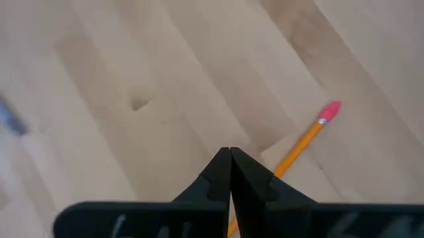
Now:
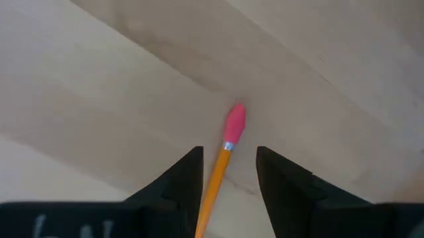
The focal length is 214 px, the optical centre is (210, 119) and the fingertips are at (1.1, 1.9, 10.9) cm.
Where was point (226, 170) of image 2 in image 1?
[311, 142]
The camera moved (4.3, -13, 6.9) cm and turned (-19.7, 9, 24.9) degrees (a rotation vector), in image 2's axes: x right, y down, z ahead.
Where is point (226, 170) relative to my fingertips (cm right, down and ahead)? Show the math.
Match in image 1: (311, 142)
Lens distortion: small
Without the rotation = (311, 142) rotated by (19.7, -9, -24.9) degrees = (262, 32)
Disparity in y = 32 - 170 = -138 px
Pixels from centre = 32 - 119 = -87 px
Depth = (focal length · move down - pixels from centre · move ahead) / disparity = (214 · (-13) - (-87) · 6.9) / (-138) = (-2782 - (-600.3)) / (-138) = -2181.7 / (-138) = 15.8 cm
Right of the camera = (x - centre x) · depth / focal length = (226 - 210) · 15.8 / 214 = 1.2 cm
Down from the camera = (y - centre y) · depth / focal length = (170 - 119) · 15.8 / 214 = 3.8 cm
From the fingertips = (right, down, depth) - fingertips = (1.2, 3.8, 15.8) - (1.1, 1.9, 10.9) = (0.1, 1.9, 4.9) cm
Between the fingers? no
